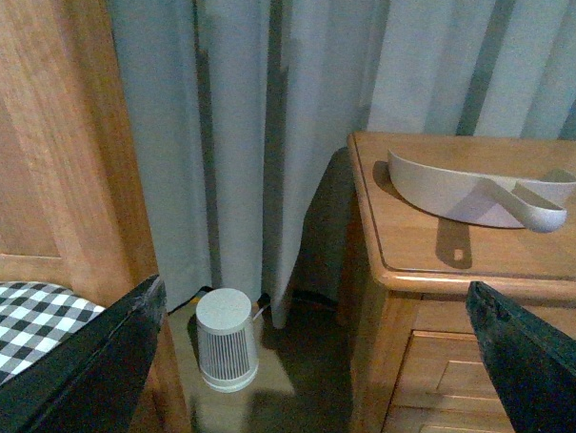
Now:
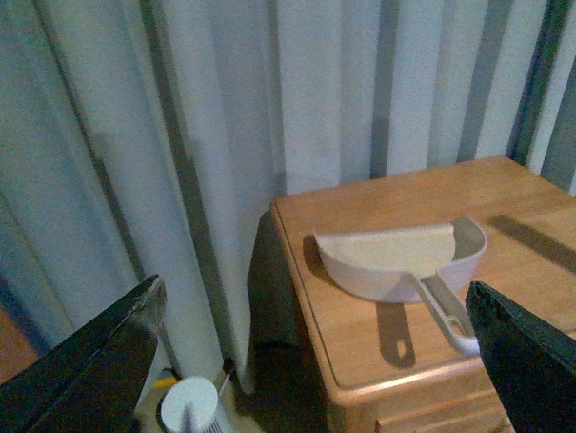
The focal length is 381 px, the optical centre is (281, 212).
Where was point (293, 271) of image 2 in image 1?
[359, 181]
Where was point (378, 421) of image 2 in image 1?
[413, 330]
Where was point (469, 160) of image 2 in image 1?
[572, 140]
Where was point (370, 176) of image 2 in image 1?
[456, 134]
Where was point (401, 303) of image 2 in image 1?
[466, 223]
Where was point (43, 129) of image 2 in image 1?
[163, 6]
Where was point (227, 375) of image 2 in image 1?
[260, 309]
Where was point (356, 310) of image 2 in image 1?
[417, 219]
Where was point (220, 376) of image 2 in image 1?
[254, 308]
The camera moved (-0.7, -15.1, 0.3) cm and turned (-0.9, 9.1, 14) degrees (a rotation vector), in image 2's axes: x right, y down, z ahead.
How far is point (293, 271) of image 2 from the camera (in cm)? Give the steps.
Same point in image 1: (359, 181)
Lens distortion: small
Without the rotation = (359, 181) rotated by (0.9, -9.1, -14) degrees = (288, 165)
Disparity in y = 165 − 271 = -106 px
Pixels from centre = 165 − 212 = -47 px
Depth = (focal length × move down − pixels from centre × move ahead) / disparity = (381 × (-15.1) − (-47) × 0.3) / (-106) = (-5753.1 − (-14.1)) / (-106) = -5739 / (-106) = 54.1 cm
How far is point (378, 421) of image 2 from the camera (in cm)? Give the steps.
Same point in image 1: (413, 330)
Lens distortion: small
Without the rotation = (413, 330) rotated by (0.9, -9.1, -14) degrees = (371, 292)
Disparity in y = 292 − 421 = -129 px
Pixels from centre = 292 − 212 = 80 px
Depth = (focal length × move down − pixels from centre × move ahead) / disparity = (381 × (-15.1) − 80 × 0.3) / (-129) = (-5753.1 − 24) / (-129) = -5777.1 / (-129) = 44.8 cm
